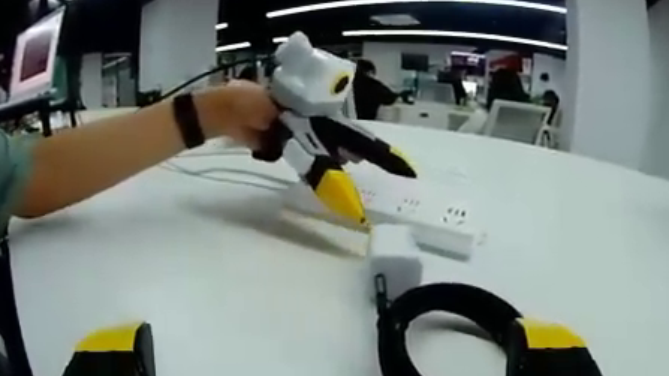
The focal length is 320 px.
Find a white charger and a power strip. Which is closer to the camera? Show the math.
White charger: pixel (394, 258), depth ≈ 18.9 cm
Power strip: pixel (440, 222), depth ≈ 26.9 cm
Comparison: 18.9 < 26.9
Closer to the camera: white charger
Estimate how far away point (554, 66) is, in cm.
434.8
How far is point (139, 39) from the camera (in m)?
4.190
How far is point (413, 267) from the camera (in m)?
0.190
